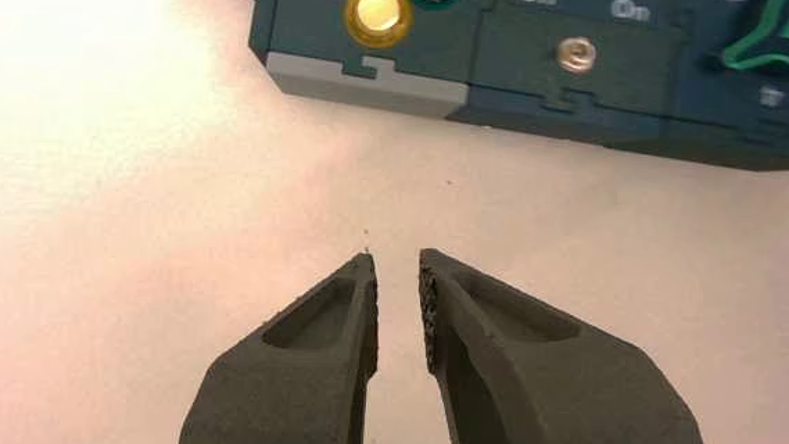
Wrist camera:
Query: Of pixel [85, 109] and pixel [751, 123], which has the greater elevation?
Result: Pixel [751, 123].
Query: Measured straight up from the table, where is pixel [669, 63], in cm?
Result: ~8.7 centimetres.
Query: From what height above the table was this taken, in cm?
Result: ~38.1 centimetres.
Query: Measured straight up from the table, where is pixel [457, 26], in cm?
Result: ~8.7 centimetres.
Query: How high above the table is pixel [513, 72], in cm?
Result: ~8.7 centimetres.
